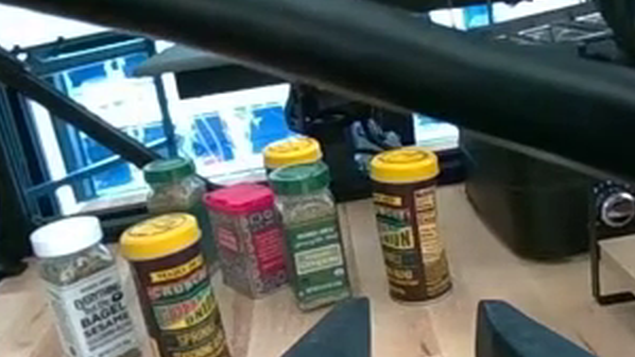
The image puts the spot at pixel [1, 330] at a depth of 0.604 m.
The spot at pixel [389, 213] appears at a camera distance of 0.494 m.
Measured from the camera, the farther of the spot at pixel [625, 128] and the spot at pixel [98, 207] is the spot at pixel [98, 207].
